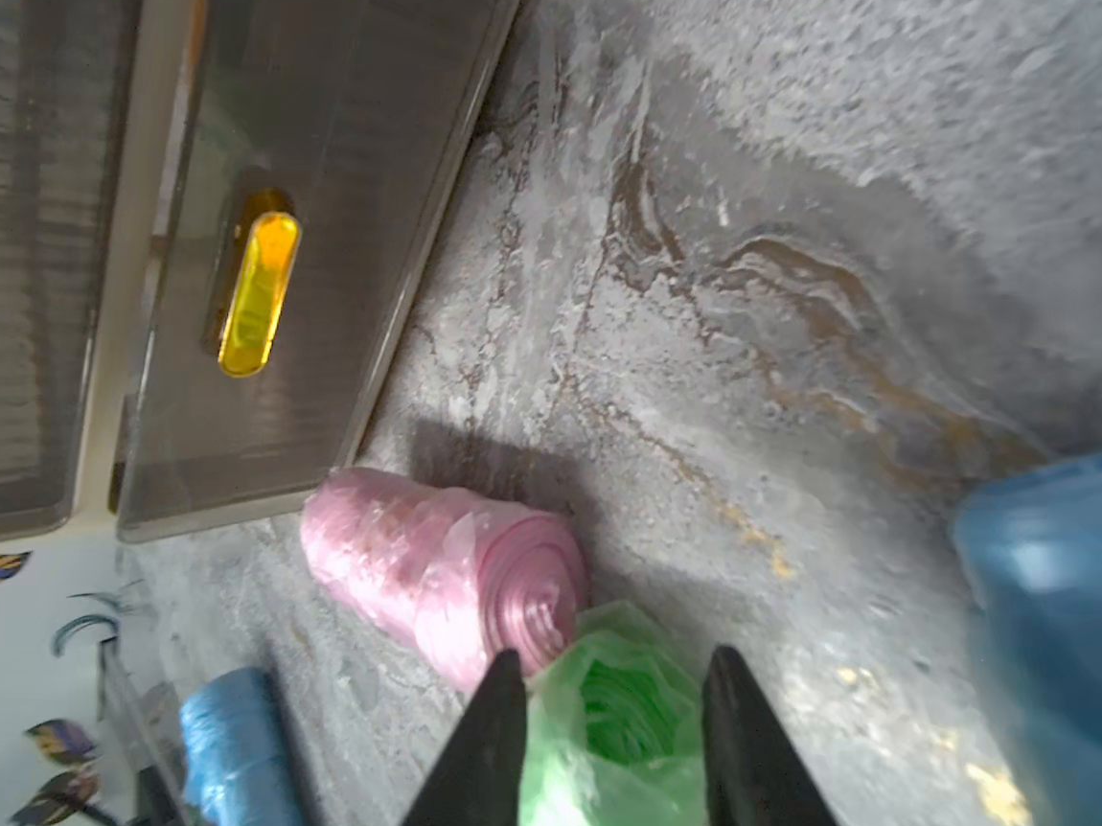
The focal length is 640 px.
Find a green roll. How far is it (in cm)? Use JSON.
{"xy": [613, 773], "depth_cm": 11.8}
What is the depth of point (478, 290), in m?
0.200
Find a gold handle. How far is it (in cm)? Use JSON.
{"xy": [262, 278], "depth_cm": 16.4}
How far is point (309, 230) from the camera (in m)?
0.174
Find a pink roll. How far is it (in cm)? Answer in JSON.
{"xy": [460, 569], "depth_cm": 14.5}
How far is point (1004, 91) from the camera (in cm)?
10.2
